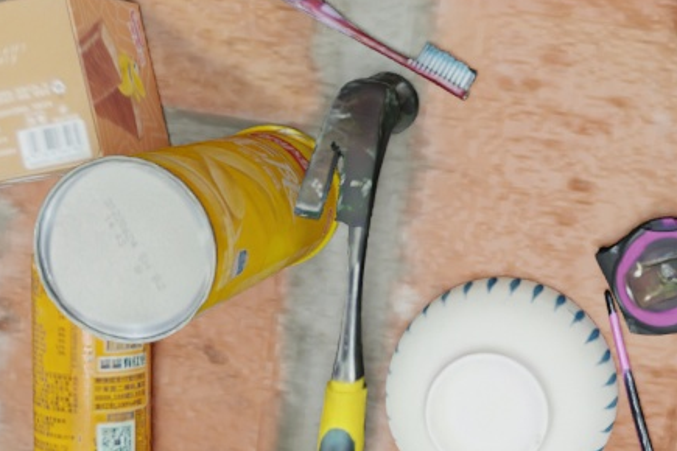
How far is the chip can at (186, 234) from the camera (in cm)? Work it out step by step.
Edge pixels: (51, 299), (335, 210)
True span across the line of sight: about 12.8 cm
Span in the image = sqrt((335 - 51)^2 + (299 - 210)^2) = 298 px
Focal length: about 1430 px
Depth = focal length * true span / span in the image = 1430 * 12.8 / 298 = 61.4 cm
